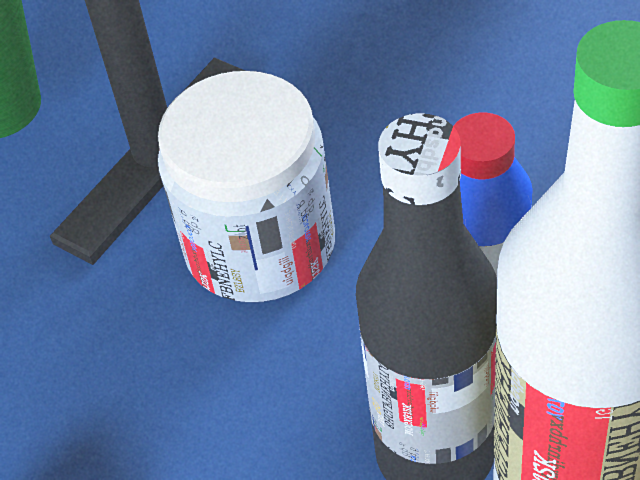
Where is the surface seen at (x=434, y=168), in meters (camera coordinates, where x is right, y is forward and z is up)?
(0.041, 0.494, 0.026)

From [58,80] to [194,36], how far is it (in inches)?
3.57

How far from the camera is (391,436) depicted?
2.065 feet

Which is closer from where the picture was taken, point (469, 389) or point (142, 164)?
point (469, 389)

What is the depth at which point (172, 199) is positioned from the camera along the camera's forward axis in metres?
0.699

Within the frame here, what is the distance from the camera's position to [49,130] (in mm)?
840

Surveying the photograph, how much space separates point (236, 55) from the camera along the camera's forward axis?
0.864 meters

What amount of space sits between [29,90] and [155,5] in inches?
5.83

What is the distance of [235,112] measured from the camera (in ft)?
2.284

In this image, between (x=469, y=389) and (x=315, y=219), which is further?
(x=315, y=219)

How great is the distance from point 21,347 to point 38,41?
237 millimetres

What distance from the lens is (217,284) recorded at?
0.737 meters

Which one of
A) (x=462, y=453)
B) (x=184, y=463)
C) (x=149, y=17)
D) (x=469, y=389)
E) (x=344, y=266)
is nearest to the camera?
(x=469, y=389)

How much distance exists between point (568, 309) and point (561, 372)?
1.27 inches

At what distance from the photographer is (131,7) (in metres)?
0.706

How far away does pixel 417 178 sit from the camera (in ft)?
1.620

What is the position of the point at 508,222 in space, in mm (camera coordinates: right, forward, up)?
(90, 651, 8)
